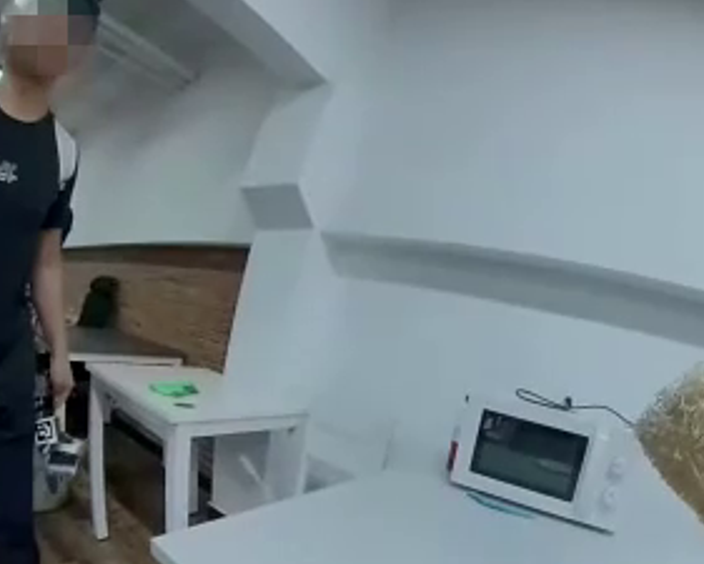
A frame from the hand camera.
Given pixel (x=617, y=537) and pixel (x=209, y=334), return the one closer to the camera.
The closer one is pixel (x=617, y=537).
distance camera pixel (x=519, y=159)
Looks like 1.34 m.
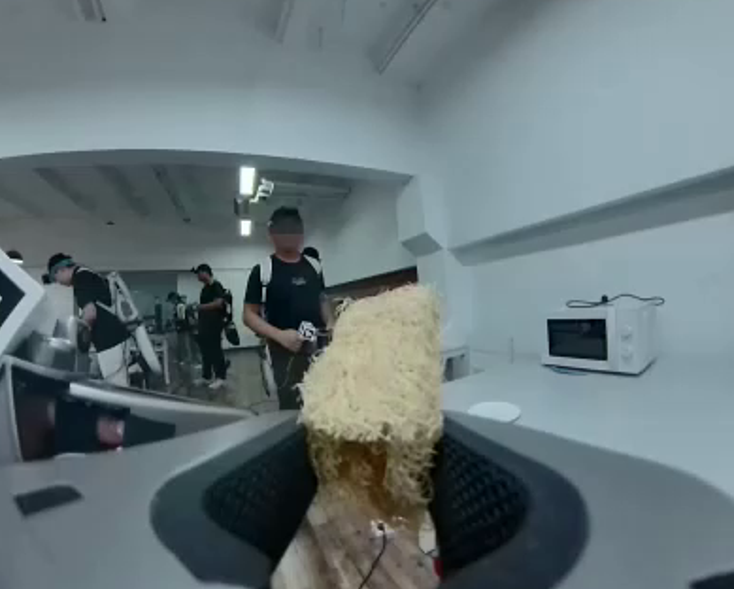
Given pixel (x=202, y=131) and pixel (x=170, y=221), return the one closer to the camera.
The closer one is pixel (x=202, y=131).
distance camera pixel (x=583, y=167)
Looks like 1.15 m.
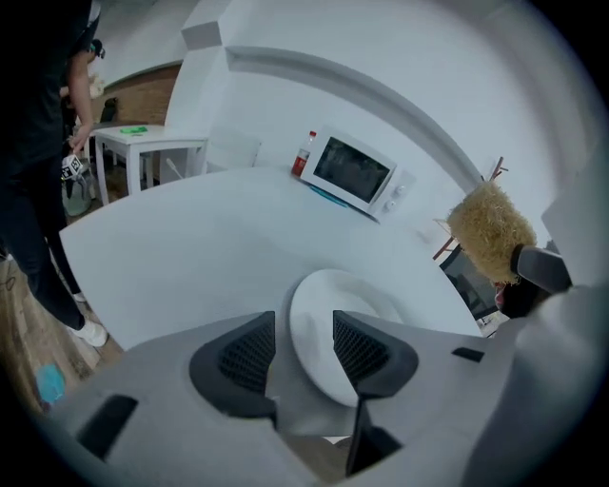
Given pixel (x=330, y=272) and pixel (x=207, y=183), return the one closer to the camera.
The closer one is pixel (x=330, y=272).
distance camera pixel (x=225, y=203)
Looks like 0.23 m.
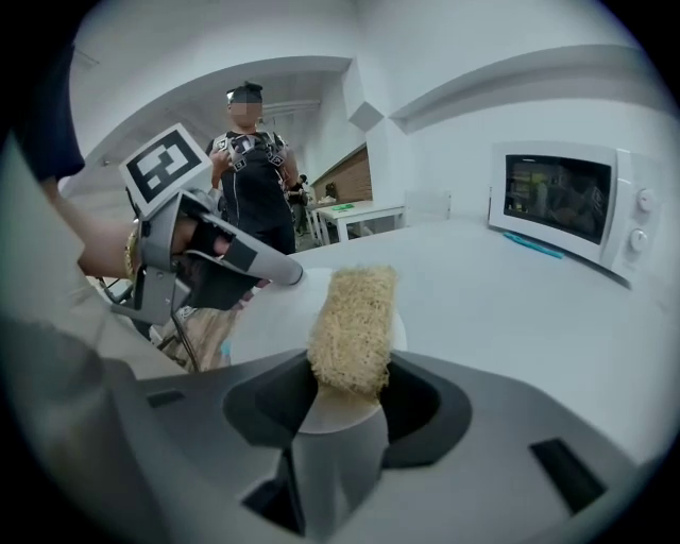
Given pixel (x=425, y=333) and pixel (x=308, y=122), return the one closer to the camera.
The closer one is pixel (x=425, y=333).
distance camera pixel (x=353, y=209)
Looks like 1.13 m.
